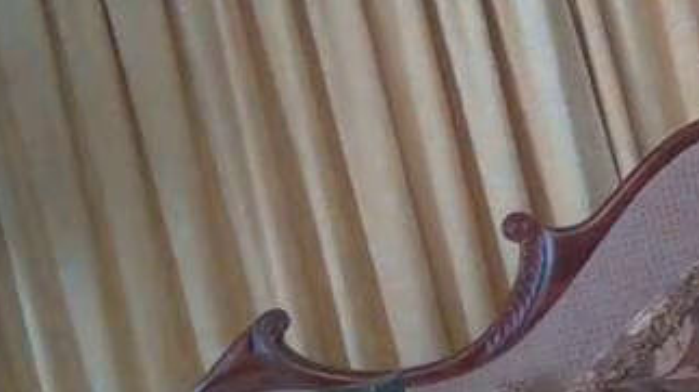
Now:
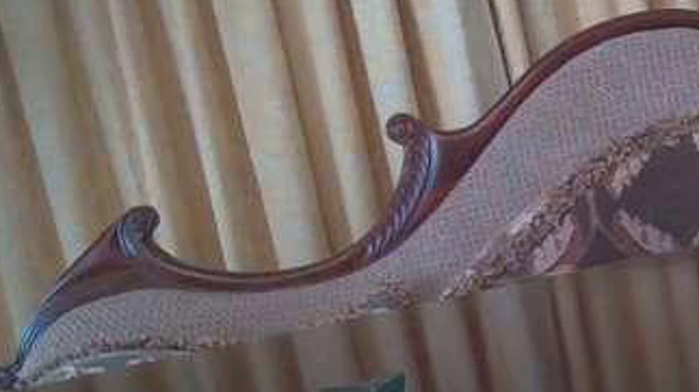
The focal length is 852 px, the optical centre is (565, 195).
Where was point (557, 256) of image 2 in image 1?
[678, 358]
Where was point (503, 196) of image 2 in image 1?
[618, 292]
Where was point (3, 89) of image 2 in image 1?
[144, 194]
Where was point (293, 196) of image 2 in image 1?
[410, 286]
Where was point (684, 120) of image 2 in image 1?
out of view
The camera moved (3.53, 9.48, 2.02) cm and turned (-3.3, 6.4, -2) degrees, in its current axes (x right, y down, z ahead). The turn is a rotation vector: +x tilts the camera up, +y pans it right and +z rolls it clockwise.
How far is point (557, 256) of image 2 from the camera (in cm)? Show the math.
Same point in image 1: (678, 358)
Lens distortion: small
With the camera's turn undone = (678, 358) rotated by (3.3, -6.4, 2) degrees = (577, 309)
Parallax in y = 309 - 256 = 53 px
Pixels from centre = 309 - 195 = 114 px
Depth = (focal length · move down - pixels from centre · move ahead) / parallax = (852 · 9.48 - 114 · 2.02) / 53 = (8076.96 - 230.28) / 53 = 7846.68 / 53 = 148.1 cm
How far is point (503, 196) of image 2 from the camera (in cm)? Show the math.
Same point in image 1: (618, 292)
Lens distortion: small
With the camera's turn undone = (618, 292) rotated by (3.3, -6.4, 2) degrees = (520, 243)
Parallax in y = 243 - 196 = 47 px
Pixels from centre = 243 - 195 = 48 px
Depth = (focal length · move down - pixels from centre · move ahead) / parallax = (852 · 9.48 - 48 · 2.02) / 47 = (8076.96 - 96.96) / 47 = 7980 / 47 = 169.8 cm
